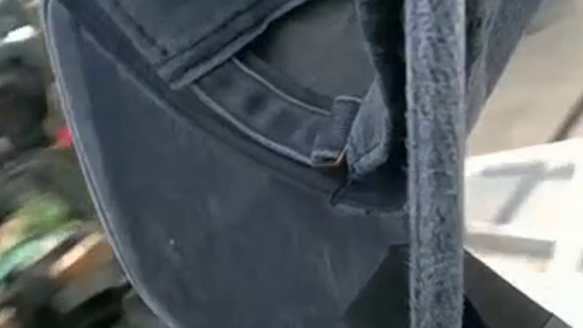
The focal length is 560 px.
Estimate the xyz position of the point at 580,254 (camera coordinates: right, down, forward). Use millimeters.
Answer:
(303, 95, 548)

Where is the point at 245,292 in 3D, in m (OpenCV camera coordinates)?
(-0.012, 0.037, 0.165)

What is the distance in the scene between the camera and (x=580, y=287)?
1.709 feet

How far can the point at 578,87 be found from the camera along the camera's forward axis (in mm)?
2482

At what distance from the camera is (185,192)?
0.557ft

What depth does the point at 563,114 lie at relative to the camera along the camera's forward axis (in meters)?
2.372

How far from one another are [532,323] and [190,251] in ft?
0.386

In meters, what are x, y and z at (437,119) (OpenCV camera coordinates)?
(0.017, -0.005, 0.065)

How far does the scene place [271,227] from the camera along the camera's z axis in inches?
6.32

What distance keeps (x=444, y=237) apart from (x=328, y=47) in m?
0.110

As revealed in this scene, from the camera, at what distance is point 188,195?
0.170 metres

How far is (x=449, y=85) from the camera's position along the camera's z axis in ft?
0.210

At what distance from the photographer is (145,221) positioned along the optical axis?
0.172 metres

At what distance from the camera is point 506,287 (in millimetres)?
82
